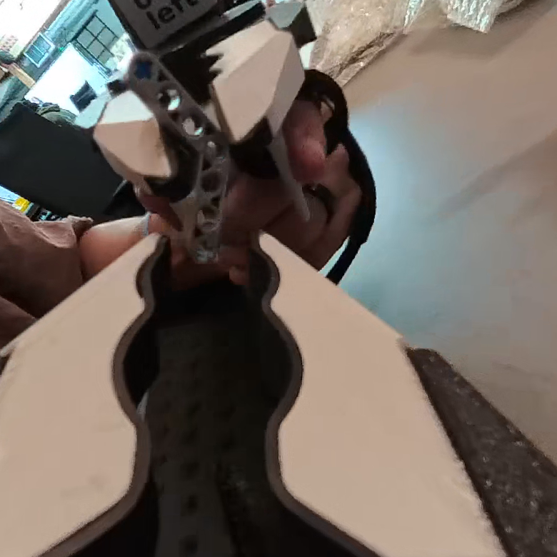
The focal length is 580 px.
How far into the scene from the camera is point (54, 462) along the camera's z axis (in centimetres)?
7.2

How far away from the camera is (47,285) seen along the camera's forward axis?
0.401 meters

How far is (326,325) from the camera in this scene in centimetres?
10.2

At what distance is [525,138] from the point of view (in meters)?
0.303

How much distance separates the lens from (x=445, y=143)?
35.8 centimetres
